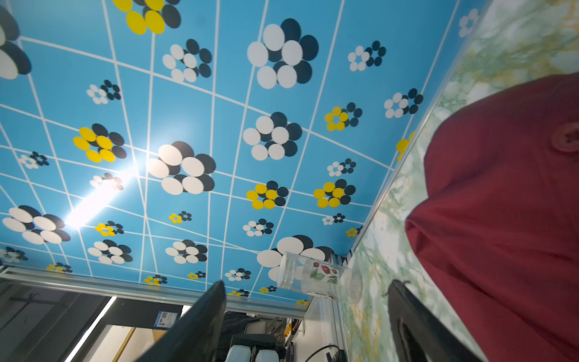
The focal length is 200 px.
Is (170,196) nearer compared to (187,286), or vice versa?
(170,196)

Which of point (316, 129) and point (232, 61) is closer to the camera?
point (232, 61)

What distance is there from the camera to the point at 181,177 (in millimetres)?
466

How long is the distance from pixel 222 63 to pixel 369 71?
0.263 meters

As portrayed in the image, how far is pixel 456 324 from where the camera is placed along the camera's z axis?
8.76 inches

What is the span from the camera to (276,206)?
1.698 feet

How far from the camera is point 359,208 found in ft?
1.733

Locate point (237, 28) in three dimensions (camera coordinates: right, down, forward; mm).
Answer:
(-110, -226, 328)

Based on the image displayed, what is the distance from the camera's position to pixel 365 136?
430mm

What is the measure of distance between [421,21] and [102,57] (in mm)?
536

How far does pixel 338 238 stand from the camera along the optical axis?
0.580 metres

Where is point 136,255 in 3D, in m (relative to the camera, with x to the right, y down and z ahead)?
(-0.501, 0.221, 0.599)

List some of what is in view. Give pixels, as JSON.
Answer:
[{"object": "cloth", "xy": [501, 219]}]

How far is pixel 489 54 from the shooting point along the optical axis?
0.819ft

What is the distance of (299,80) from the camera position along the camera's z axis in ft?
1.217

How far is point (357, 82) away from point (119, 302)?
41.31 inches

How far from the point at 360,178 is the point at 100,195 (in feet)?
2.057

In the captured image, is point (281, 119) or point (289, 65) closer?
point (289, 65)
